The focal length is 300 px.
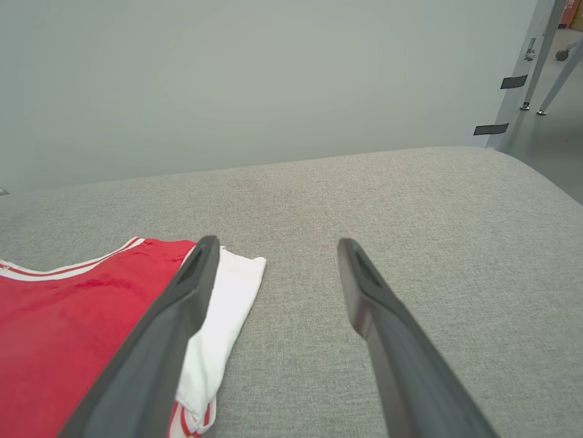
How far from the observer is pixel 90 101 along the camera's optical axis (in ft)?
1.81

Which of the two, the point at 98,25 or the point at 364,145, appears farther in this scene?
the point at 364,145

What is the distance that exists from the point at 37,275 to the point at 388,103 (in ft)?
2.00

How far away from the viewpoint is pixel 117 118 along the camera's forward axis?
57.9 centimetres

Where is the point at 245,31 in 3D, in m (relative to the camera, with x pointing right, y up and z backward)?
(-0.078, 0.316, -0.494)

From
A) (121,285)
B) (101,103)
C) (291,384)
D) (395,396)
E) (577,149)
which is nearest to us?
(395,396)

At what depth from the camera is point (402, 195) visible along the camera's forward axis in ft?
1.15

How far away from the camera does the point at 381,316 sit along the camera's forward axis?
0.254ft

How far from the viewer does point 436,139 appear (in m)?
0.65

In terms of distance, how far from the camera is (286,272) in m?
0.27

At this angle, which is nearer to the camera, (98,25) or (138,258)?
(138,258)

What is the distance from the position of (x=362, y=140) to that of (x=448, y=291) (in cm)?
44.8

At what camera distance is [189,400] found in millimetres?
167

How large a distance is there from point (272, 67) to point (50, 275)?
1.535 ft

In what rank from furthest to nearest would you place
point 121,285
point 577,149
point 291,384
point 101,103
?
1. point 577,149
2. point 101,103
3. point 121,285
4. point 291,384

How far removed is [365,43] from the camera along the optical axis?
1.702 feet

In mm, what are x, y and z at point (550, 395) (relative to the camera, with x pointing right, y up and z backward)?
(161, -109, -189)

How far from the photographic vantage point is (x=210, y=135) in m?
0.61

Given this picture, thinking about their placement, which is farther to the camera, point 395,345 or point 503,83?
point 503,83

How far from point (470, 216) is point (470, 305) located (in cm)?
11.5

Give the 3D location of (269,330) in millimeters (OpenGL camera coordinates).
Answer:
(-16, -84, -226)

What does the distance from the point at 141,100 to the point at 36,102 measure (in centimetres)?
22.0

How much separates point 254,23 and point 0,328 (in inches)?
20.73
